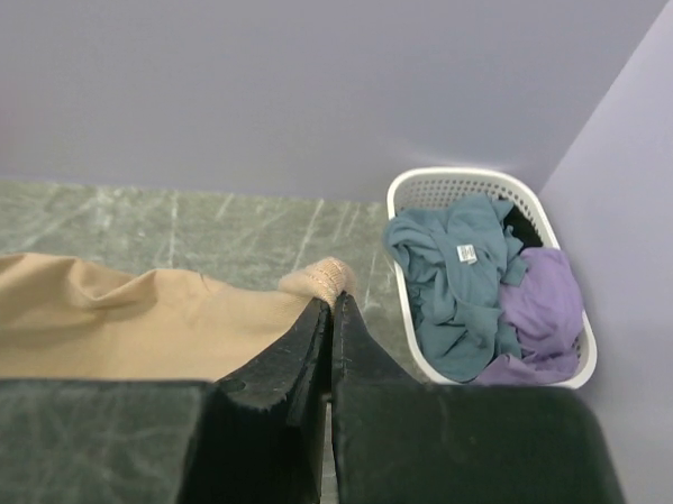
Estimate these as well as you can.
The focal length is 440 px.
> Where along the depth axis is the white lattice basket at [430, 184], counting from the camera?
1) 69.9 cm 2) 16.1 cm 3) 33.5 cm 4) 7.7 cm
1
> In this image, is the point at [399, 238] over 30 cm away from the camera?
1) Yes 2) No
1
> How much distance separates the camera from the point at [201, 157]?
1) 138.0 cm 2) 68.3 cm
2
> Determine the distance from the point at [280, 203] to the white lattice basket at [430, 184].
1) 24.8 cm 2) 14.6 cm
1
